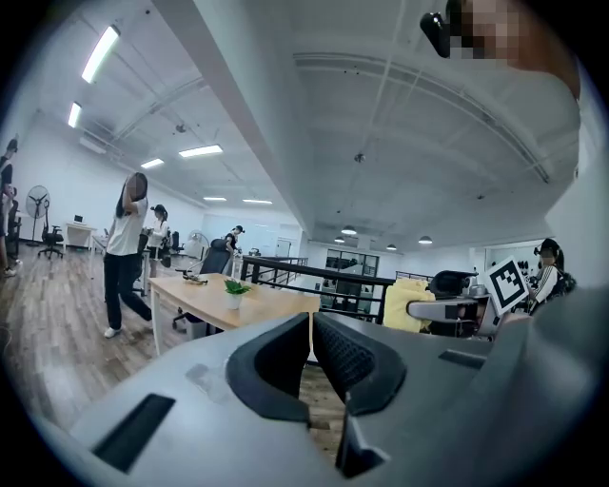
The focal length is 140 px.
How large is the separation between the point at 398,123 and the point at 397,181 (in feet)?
5.99

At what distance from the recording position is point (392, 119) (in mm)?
1754

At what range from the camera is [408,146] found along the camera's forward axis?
2.17 metres

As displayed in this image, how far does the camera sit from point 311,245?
664.1 centimetres

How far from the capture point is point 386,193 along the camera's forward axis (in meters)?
4.03

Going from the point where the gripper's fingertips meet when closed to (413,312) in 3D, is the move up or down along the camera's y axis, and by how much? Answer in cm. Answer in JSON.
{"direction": "down", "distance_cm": 5.2}

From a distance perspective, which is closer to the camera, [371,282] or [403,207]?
[371,282]

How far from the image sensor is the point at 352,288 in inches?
309.10

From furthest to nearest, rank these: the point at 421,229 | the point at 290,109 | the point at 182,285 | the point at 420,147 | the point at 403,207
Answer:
the point at 421,229
the point at 403,207
the point at 420,147
the point at 290,109
the point at 182,285

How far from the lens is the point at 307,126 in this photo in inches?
90.23

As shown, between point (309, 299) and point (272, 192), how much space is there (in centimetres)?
525.8

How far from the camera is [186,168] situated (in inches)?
157.67

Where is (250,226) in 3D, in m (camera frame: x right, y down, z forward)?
(-2.423, -0.689, 5.951)

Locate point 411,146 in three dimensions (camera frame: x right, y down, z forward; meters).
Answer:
(2.065, -1.916, 2.147)

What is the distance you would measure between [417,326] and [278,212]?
624.9 cm

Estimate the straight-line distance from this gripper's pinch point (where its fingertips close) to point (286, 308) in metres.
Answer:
0.92

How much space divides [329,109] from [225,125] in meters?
2.25

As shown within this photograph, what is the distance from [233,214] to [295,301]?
6045mm

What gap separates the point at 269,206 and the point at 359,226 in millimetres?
4306

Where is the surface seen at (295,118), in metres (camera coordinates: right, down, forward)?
(-0.178, -1.943, 1.826)

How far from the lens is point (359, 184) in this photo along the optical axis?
392.5 cm

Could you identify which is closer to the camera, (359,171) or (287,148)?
(287,148)

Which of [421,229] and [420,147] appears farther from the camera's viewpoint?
[421,229]

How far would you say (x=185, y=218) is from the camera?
17.307ft

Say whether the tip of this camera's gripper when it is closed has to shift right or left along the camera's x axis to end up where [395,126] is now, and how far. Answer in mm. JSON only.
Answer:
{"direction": "right", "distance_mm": 1544}

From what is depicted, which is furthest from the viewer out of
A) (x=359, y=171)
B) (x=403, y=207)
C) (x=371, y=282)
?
(x=403, y=207)

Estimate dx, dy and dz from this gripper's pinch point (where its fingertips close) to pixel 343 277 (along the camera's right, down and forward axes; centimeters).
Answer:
(34.9, 28.9, 126.7)
